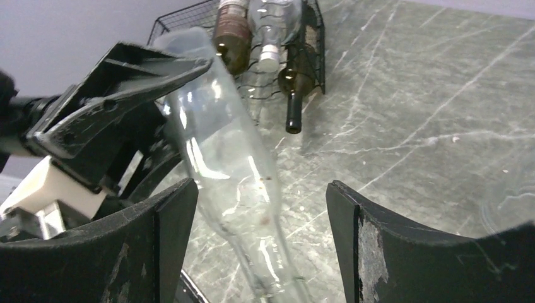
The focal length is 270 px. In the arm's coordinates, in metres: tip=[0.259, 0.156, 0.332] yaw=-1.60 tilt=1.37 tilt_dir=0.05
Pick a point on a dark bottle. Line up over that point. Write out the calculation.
Dark bottle: at (296, 79)
Going straight down, the gripper lands at: (346, 254)
Gap right in the image ~ -0.046 m
Gap up in the image ~ 0.301 m
Image right, in the arm's axes = (cos(yaw), sin(yaw)) = (cos(-1.60), sin(-1.60)) = (-0.029, -1.000)
Image up, in the arm's axes = (-sin(yaw), cos(yaw)) = (1.000, -0.029)
Move = gap right * image right + gap up * image up = -0.046 * (-0.029, -1.000) + 0.301 * (1.000, -0.029) = (0.302, 0.037) m
Target = tip + move = (0.259, 0.156) + (0.302, 0.037) = (0.561, 0.193) m
Distance to move = sqrt(0.302**2 + 0.037**2) = 0.304 m
Lined up already (within 0.02 m)? 0.304 >= 0.02, so no
